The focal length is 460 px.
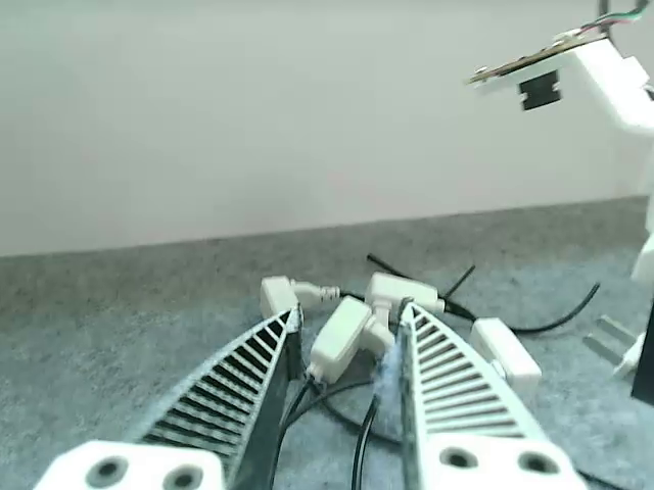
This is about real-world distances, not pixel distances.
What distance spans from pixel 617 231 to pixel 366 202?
26.4 cm

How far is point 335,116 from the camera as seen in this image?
460mm

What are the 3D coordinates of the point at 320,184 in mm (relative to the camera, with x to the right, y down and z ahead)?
(-8, -68, 490)

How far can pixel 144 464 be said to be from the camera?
7.2 cm

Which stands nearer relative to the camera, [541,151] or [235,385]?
[235,385]

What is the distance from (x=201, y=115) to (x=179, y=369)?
0.24 meters

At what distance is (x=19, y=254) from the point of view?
482 millimetres

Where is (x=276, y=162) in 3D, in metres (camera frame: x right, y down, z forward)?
(-0.053, -0.088, 0.472)

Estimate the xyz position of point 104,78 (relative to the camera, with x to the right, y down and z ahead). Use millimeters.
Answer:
(-201, -153, 417)

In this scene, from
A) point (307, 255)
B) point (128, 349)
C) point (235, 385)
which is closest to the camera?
point (235, 385)

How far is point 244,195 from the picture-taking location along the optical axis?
1.586ft

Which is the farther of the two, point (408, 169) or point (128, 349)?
point (408, 169)

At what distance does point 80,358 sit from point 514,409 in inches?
14.06

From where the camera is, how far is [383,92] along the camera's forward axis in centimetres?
45.5

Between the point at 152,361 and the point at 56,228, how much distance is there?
0.718ft

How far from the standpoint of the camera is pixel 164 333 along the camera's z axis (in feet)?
1.25

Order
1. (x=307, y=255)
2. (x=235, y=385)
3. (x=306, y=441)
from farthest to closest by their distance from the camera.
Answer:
(x=307, y=255) > (x=306, y=441) > (x=235, y=385)

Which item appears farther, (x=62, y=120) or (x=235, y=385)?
(x=62, y=120)

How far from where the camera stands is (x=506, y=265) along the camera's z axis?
0.44m

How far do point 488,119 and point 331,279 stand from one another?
0.24 m

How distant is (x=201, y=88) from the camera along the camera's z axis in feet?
1.41

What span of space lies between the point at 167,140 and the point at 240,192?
0.283ft

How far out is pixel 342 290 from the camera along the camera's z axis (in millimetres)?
422
